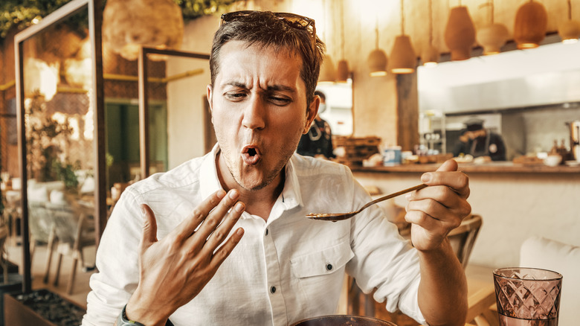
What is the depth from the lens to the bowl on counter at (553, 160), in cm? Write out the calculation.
Edge pixels: (543, 161), (562, 160)
True span across the line of sight ≈ 16.2 cm
Apparent span = √((562 - 543)² + (161 - 160)²) = 19 px
Focal length ≈ 470 px
Depth = focal length × true span / apparent span = 470 × 16.2 / 19 = 400.7 cm
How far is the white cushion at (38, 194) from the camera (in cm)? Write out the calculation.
Edge pixels: (27, 194), (48, 194)
True span across the line of sight ≈ 19.8 cm
Apparent span = 48 - 27 = 21 px
Depth = focal length × true span / apparent span = 470 × 19.8 / 21 = 443.1 cm
